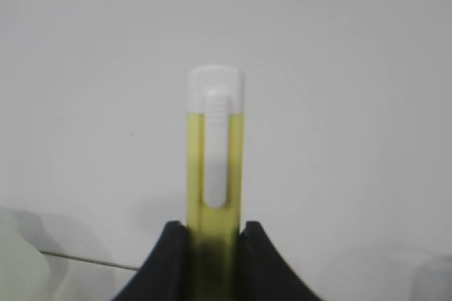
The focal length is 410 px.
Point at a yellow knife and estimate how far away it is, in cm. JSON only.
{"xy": [213, 214], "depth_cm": 10.6}
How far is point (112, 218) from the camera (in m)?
0.418
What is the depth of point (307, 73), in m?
0.563
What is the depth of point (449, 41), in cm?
58.4
